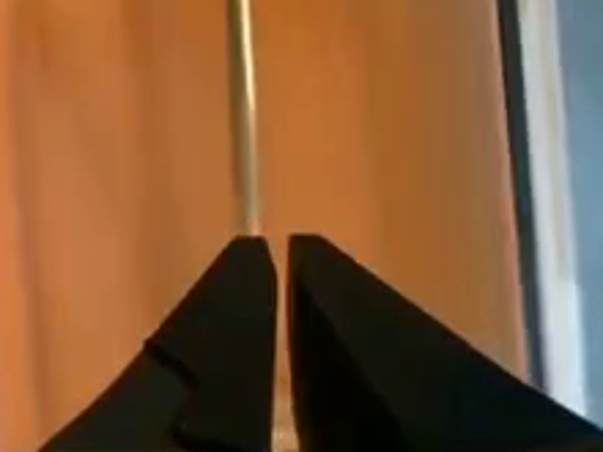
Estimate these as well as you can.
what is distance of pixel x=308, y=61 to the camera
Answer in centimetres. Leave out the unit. 27.0
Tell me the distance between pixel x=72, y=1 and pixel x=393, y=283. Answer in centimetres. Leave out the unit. 12.7
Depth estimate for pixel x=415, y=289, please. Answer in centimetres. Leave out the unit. 26.8
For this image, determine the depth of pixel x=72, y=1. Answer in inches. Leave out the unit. 9.8
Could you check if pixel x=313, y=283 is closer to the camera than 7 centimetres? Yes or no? No.
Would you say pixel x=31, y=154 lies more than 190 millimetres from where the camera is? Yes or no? Yes.
